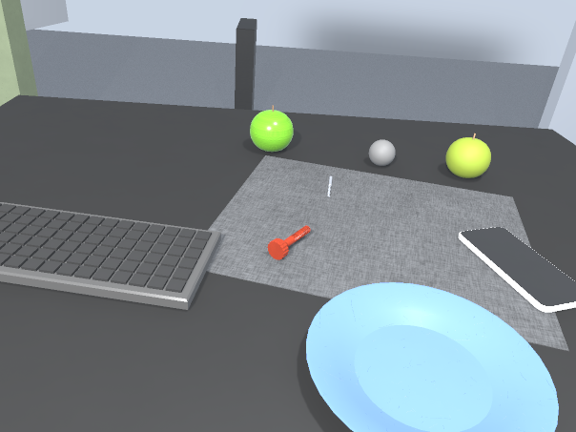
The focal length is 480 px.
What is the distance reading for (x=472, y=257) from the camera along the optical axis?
59.3 centimetres

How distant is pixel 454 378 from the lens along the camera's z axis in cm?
41.7

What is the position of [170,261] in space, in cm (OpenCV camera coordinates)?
(-12.6, 4.9, 50.9)

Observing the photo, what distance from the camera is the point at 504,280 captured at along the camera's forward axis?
0.554 meters

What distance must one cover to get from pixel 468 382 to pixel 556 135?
817mm

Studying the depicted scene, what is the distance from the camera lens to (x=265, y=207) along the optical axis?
66.2 cm

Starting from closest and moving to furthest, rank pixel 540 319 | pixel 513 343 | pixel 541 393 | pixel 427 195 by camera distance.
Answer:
pixel 541 393, pixel 513 343, pixel 540 319, pixel 427 195

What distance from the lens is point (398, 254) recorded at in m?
0.586

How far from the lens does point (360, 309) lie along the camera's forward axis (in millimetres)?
472

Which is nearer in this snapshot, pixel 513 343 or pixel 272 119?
pixel 513 343

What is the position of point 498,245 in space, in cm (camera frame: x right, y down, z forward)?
(26.6, 3.7, 60.5)

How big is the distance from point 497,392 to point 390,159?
0.463 m

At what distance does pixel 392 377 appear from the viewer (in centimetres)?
41.2

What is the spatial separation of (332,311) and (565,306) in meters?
0.261

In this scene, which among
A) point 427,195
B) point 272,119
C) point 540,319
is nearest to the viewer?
point 540,319

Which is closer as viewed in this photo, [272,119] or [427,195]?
[427,195]

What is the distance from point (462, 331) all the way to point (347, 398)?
0.151 m

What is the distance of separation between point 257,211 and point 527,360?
36.6 cm

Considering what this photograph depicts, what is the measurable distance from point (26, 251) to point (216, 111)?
1.907 ft

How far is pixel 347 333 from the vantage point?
0.447 metres

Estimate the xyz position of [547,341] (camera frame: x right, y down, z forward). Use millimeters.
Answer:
(256, 124, 471)

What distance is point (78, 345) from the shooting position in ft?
1.383
